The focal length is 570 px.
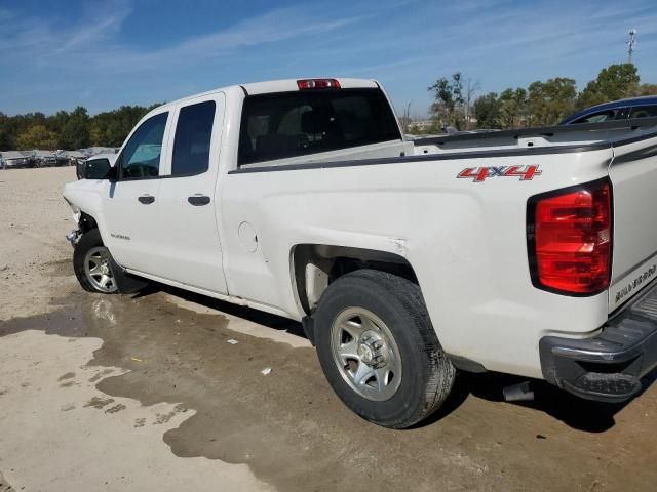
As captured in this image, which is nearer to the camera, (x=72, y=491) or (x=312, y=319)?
(x=72, y=491)

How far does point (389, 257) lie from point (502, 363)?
780 mm

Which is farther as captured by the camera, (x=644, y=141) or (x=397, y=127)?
(x=397, y=127)

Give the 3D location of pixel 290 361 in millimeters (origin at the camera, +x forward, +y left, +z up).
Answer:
(4441, 298, -894)

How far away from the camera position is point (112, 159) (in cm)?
647

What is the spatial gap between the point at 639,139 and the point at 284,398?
259 cm

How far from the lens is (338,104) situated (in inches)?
190

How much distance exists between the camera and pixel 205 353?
477 centimetres

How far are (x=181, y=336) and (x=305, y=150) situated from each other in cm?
208

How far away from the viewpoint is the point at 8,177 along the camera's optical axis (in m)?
33.6

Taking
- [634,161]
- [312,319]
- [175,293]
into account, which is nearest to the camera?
[634,161]

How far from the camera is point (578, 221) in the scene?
7.54 feet

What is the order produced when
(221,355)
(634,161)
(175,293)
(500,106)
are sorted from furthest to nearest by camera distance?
(500,106), (175,293), (221,355), (634,161)

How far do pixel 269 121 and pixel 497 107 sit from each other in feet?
136

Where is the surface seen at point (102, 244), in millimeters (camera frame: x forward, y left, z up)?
(6375, 2515, 17)

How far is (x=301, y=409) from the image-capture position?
3.67 m

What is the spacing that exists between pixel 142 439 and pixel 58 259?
6.36m

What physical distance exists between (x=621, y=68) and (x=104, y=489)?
4235 centimetres

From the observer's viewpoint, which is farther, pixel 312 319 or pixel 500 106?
pixel 500 106

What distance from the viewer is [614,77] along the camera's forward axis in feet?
125

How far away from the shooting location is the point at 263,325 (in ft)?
17.4

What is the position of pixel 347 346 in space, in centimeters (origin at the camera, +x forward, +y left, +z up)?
(339, -11, -60)

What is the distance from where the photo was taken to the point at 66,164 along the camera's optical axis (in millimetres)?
56156
